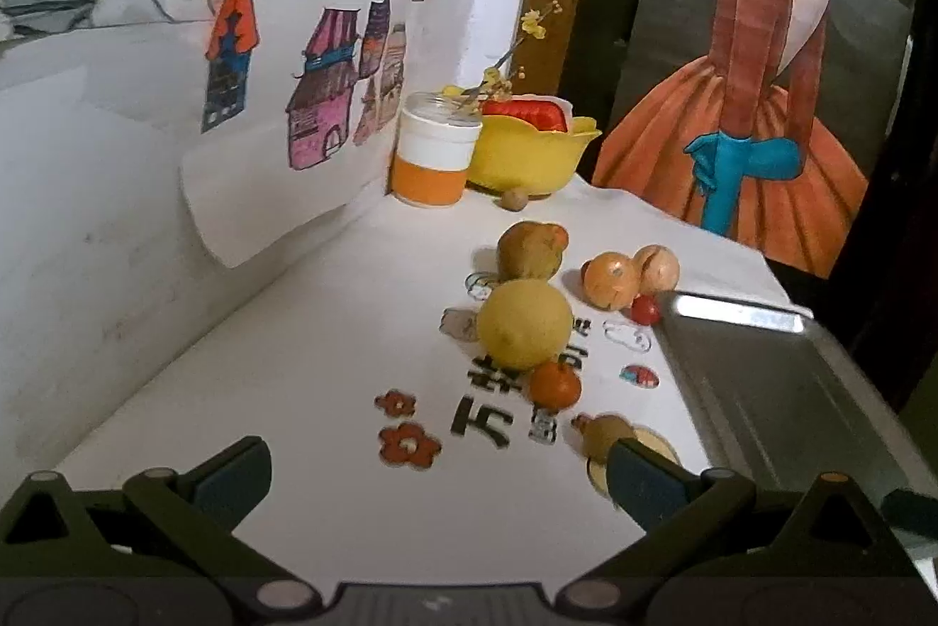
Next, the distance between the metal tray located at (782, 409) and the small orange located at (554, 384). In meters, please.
~0.201 m
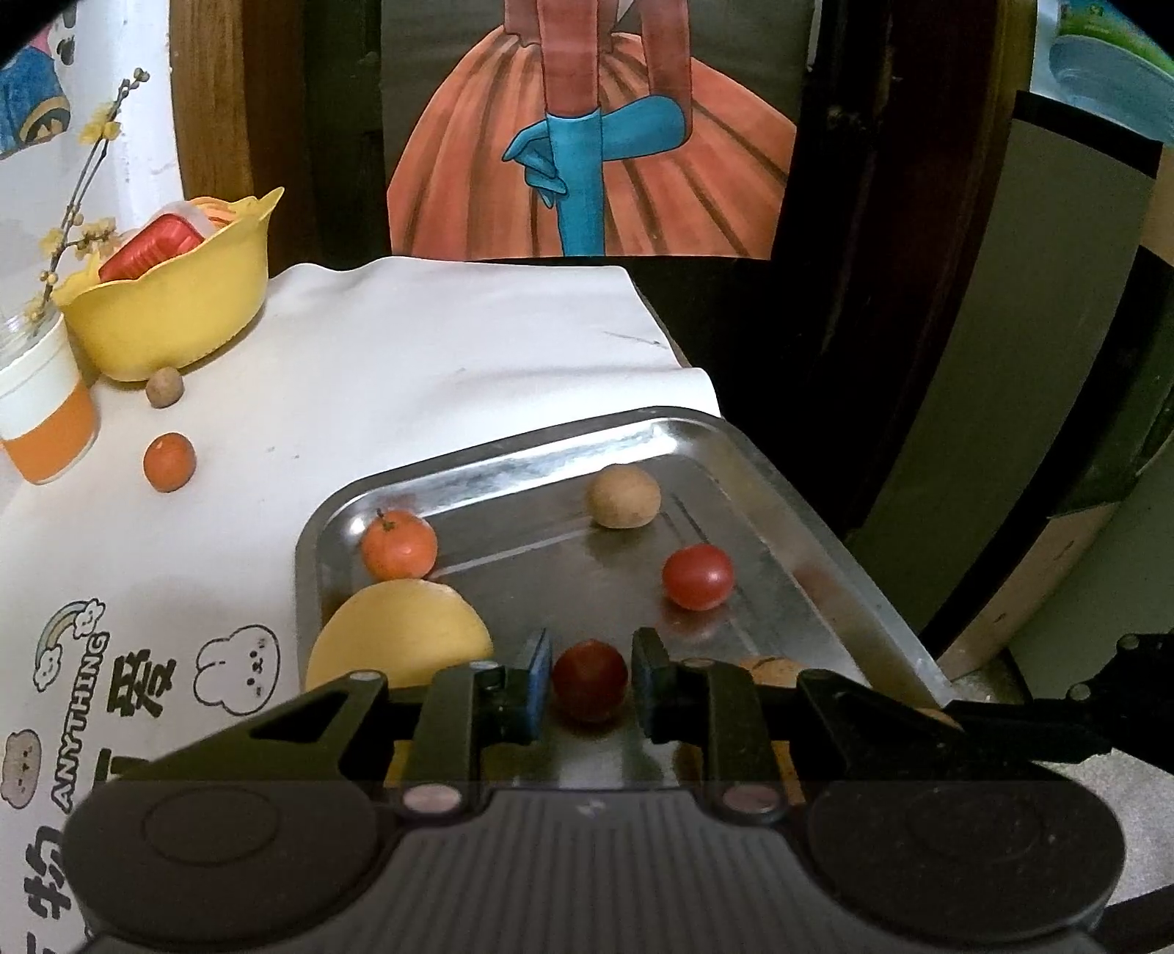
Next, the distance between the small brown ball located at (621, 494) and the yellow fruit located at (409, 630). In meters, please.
~0.105 m
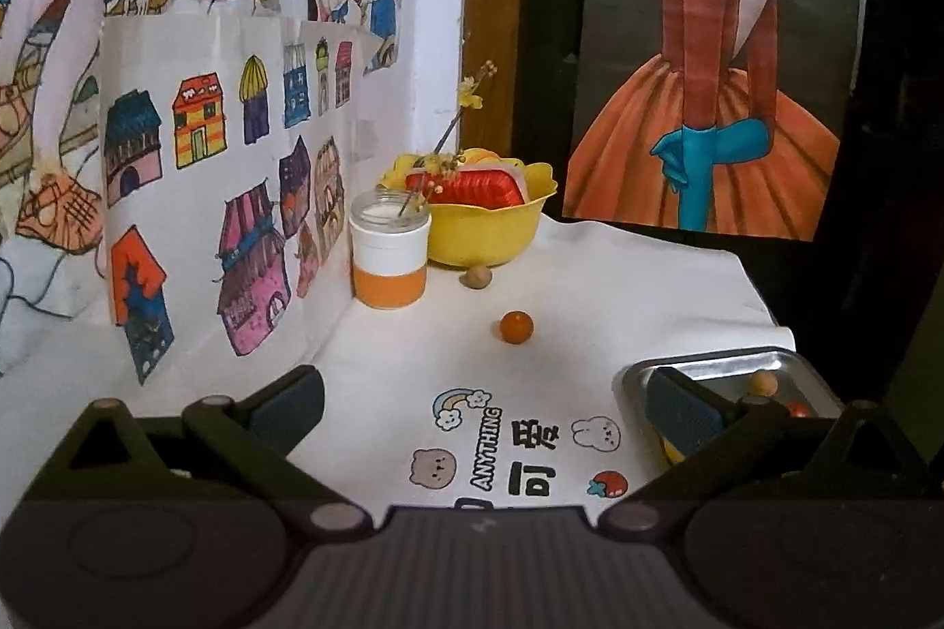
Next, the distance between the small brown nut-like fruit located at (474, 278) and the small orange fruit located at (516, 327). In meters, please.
~0.105 m
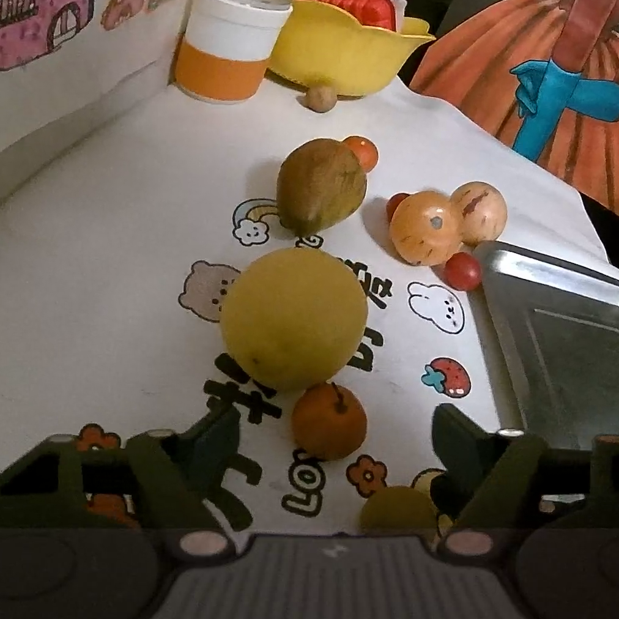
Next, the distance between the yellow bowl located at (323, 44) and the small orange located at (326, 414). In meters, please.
~0.344 m
